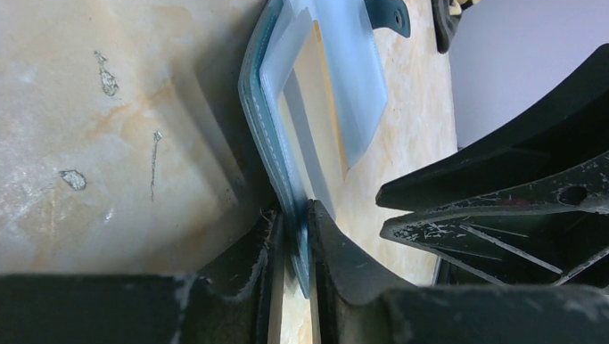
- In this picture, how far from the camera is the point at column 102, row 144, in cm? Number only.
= 8.8
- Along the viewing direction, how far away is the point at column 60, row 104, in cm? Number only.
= 7.9
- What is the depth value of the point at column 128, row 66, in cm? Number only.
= 9.4
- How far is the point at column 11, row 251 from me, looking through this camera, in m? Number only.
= 0.071
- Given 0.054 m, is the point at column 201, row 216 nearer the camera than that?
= no
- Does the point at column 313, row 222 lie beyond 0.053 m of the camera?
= yes
